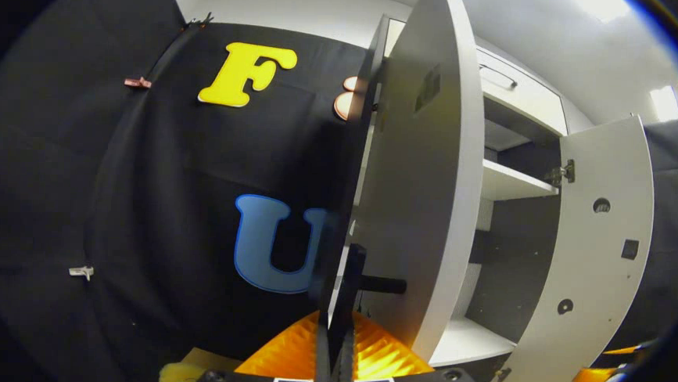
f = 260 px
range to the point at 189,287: 574 mm
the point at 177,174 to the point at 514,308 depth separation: 147 mm
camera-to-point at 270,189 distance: 646 mm
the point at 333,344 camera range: 108 mm
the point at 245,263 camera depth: 614 mm
